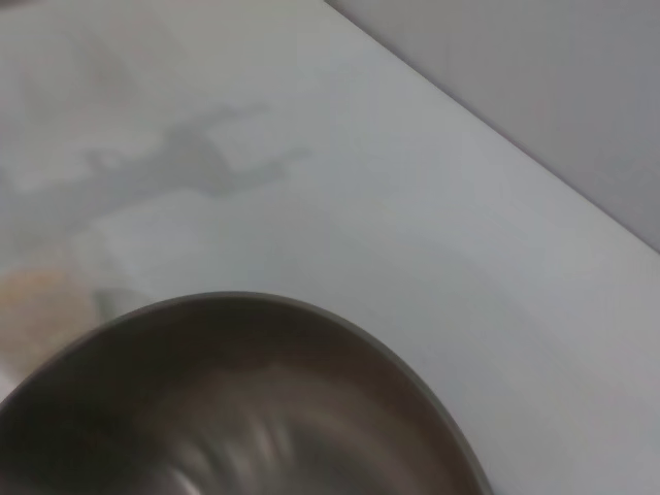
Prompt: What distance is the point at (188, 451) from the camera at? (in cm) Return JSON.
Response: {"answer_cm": 29.7}

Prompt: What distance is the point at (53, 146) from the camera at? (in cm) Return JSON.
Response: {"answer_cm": 46.1}

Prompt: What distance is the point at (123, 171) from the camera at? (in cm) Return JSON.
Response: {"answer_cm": 44.3}

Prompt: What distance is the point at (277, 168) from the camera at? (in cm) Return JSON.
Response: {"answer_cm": 45.3}

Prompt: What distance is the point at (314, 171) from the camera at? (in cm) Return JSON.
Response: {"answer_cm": 45.3}

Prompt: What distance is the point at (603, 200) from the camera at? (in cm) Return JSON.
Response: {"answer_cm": 41.7}

